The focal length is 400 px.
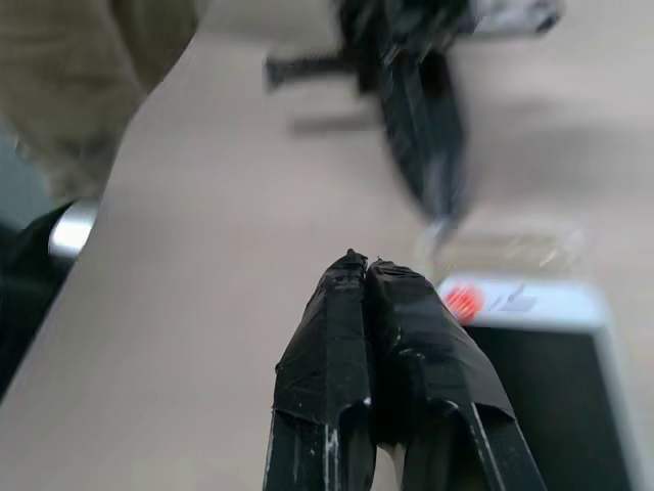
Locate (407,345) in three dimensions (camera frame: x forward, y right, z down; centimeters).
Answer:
(6.0, 1.3, 1.5)

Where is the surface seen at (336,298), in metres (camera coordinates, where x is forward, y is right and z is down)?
(0.073, 0.003, 0.010)

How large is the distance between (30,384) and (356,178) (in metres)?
0.15

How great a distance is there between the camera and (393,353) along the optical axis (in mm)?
61

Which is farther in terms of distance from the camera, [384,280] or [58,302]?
[58,302]

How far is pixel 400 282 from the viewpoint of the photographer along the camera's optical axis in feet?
0.25

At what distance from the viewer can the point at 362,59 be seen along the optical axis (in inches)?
6.97

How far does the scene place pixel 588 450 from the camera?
0.12 meters

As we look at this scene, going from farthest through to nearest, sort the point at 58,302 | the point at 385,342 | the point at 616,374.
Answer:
the point at 58,302 > the point at 616,374 > the point at 385,342

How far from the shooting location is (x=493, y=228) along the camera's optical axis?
0.16 metres

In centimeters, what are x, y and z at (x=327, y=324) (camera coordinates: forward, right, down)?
(6.6, 0.1, 1.3)

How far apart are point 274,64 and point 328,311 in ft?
0.54

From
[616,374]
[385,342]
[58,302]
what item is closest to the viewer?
[385,342]

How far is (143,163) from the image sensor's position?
20.4 cm

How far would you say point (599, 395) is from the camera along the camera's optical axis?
4.88 inches

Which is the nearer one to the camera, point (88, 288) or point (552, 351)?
point (552, 351)

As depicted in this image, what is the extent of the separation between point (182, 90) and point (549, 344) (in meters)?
0.22

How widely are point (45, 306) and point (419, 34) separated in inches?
7.41

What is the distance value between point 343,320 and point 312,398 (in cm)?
1.5

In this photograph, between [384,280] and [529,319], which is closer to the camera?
[384,280]

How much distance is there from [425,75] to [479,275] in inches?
3.25

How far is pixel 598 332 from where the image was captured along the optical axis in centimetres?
13.4

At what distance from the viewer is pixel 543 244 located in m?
0.15
